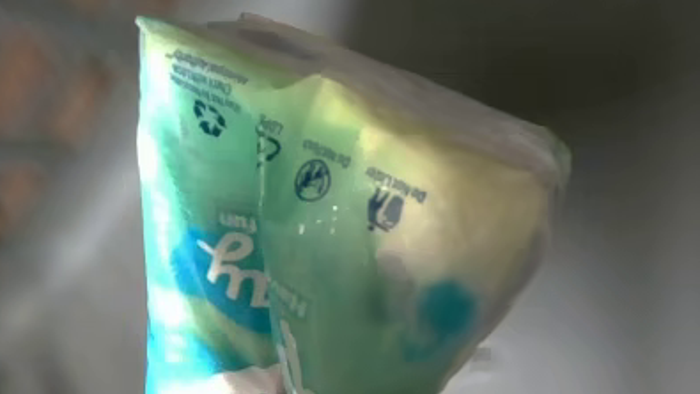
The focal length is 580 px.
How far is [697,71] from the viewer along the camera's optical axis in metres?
0.136

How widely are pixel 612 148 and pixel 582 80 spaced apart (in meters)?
0.018

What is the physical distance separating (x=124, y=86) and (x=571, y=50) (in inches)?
4.36

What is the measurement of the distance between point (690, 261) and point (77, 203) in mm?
164

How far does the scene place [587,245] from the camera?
0.144 m

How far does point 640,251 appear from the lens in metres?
0.142

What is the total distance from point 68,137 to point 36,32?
0.039m

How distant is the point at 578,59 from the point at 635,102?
17 millimetres

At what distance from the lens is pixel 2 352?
0.597 ft

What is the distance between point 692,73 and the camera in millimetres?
136

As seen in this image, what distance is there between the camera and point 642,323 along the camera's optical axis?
14.4 centimetres

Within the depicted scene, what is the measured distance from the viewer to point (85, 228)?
0.555ft

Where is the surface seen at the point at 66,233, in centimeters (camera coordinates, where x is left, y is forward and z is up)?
(8.6, 16.9, -1.1)

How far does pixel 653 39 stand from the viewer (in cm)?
13.7

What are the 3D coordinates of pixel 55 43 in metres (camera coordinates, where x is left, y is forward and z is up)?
(0.061, 0.119, 0.032)

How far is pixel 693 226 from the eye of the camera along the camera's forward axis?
13.9 cm

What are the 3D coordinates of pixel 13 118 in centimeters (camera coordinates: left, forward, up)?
(7.5, 12.6, 1.8)

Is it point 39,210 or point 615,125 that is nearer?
point 615,125
